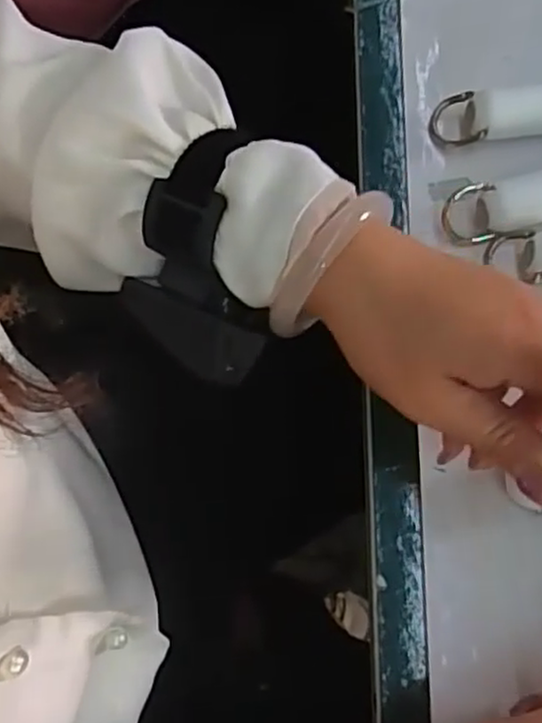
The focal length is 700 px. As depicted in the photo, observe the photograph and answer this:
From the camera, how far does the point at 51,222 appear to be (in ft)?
1.000

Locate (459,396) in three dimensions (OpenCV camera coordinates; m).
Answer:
(0.069, 0.012, 0.248)

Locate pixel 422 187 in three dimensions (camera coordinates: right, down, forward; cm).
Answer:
(8.0, -9.0, 35.8)

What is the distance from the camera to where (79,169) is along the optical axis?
286mm

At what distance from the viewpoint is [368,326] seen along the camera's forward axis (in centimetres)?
25.4

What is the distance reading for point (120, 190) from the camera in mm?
288

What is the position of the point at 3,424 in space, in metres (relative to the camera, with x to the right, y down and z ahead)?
(-0.079, 0.019, 0.216)

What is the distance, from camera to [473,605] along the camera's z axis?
30.1 cm

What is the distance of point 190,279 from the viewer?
0.305m

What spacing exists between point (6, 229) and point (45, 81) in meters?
0.113

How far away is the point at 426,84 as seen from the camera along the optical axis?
1.215ft

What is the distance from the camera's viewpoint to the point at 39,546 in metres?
0.243

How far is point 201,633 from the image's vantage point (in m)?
0.529
